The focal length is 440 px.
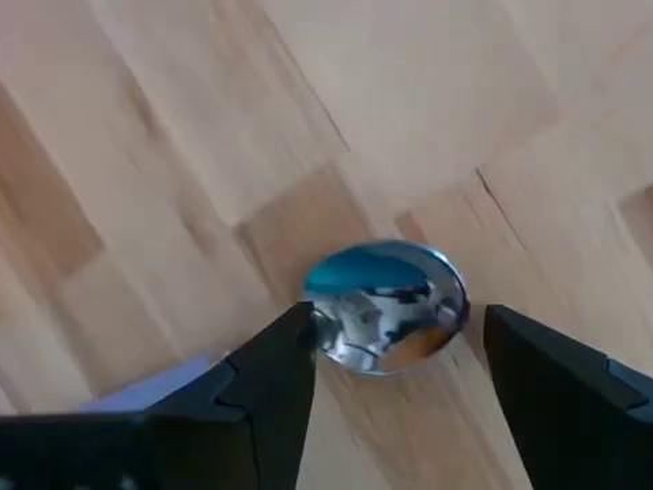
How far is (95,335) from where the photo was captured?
0.163 m

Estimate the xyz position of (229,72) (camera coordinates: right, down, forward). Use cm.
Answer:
(-2.6, -4.7, 12.2)

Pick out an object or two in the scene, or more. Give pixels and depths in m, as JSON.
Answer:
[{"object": "silver spoon", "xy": [388, 306], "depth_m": 0.109}]

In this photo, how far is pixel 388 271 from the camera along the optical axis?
109 millimetres

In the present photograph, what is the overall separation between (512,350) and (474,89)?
59 mm

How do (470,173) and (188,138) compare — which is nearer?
(470,173)

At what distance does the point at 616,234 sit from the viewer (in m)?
0.094

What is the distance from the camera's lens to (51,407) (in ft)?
0.594

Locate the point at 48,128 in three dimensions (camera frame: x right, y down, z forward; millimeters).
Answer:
(-89, -37, 150)

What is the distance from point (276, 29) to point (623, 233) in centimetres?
9.8

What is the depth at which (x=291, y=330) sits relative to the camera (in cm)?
8.7

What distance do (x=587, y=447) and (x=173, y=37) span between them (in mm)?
136

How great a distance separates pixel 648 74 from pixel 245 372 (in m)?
0.099

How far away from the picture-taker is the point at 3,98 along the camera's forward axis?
153 millimetres

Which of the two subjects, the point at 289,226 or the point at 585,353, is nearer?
the point at 585,353

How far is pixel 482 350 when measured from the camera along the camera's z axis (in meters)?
0.113

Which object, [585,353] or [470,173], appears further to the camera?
[470,173]

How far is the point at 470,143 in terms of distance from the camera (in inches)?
4.03
